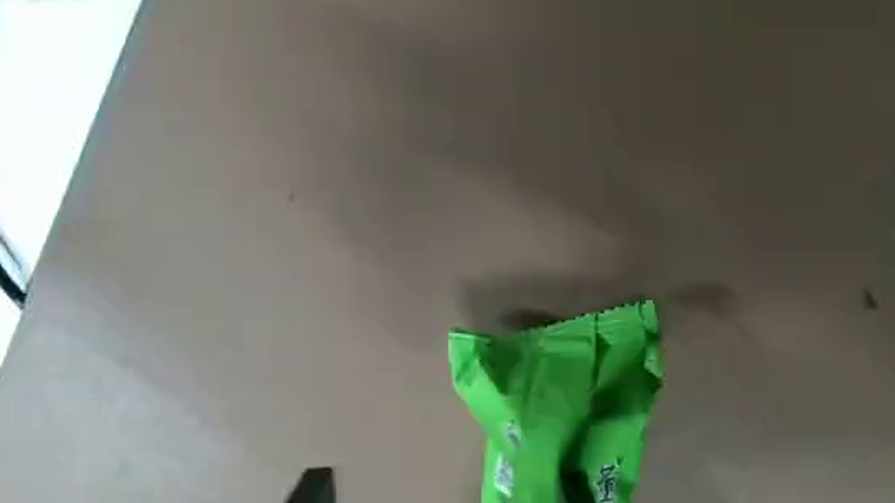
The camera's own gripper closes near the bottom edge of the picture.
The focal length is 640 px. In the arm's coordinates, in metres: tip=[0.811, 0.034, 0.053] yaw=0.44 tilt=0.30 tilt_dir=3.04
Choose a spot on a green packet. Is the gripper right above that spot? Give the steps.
Green packet: at (557, 431)
Where the gripper would land: (494, 449)
Gap right in the image: about 0.026 m
Gap up in the image: about 0.014 m
Image right, in the arm's axes = (cos(yaw), sin(yaw)) = (cos(0.44), sin(0.44)) = (0.905, 0.426)
Image up, in the arm's axes = (-sin(yaw), cos(yaw)) = (-0.426, 0.905)
Move = gap right * image right + gap up * image up = 0.026 * (0.905, 0.426) + 0.014 * (-0.426, 0.905) = (0.018, 0.024) m
New position = tip + move = (0.811, 0.034) + (0.018, 0.024) = (0.829, 0.058) m
Distance to move = sqrt(0.018^2 + 0.024^2) = 0.030 m
Lined up (within 0.02 m)? 0.030 >= 0.02, so no
